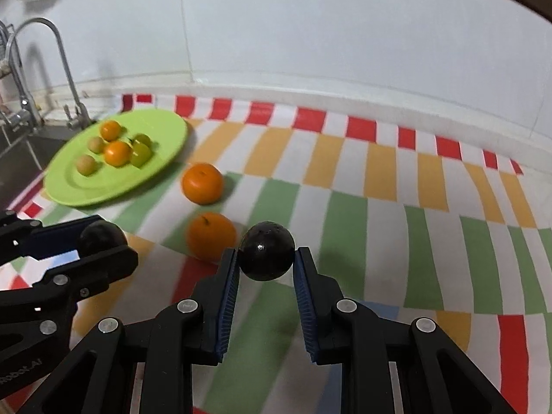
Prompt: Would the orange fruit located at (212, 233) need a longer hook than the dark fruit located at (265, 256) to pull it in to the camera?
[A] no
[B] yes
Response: [B]

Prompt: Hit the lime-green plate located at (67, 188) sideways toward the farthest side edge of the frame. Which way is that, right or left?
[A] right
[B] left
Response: [A]

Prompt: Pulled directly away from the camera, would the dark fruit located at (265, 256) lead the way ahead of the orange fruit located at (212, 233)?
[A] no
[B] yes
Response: [A]

